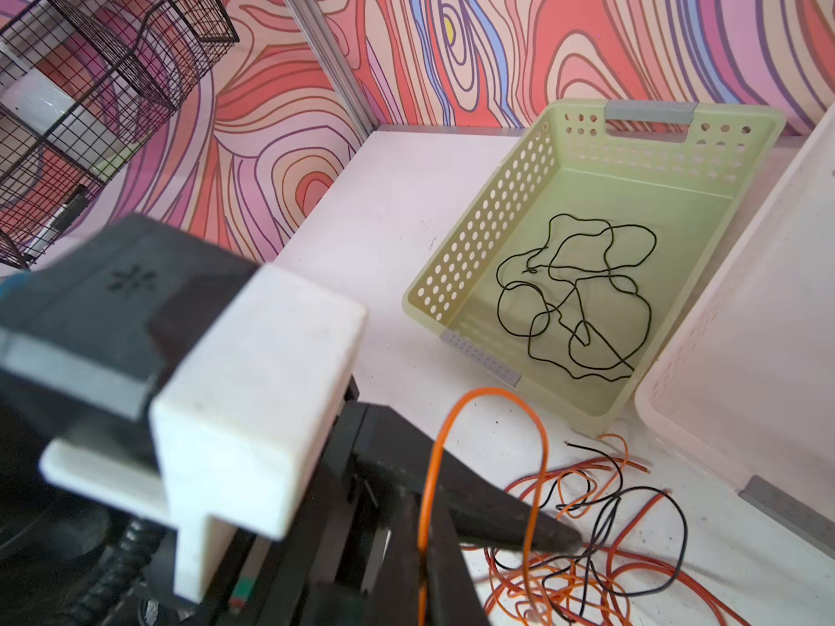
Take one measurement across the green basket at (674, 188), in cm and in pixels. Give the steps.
True size: about 29.5 cm
Opposite edges: (497, 375), (678, 103)
Size in the image = sqrt((678 - 497)^2 + (375 - 103)^2) = 327 px
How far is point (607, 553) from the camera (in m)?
0.260
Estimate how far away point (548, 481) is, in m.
0.299
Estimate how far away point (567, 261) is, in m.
0.388
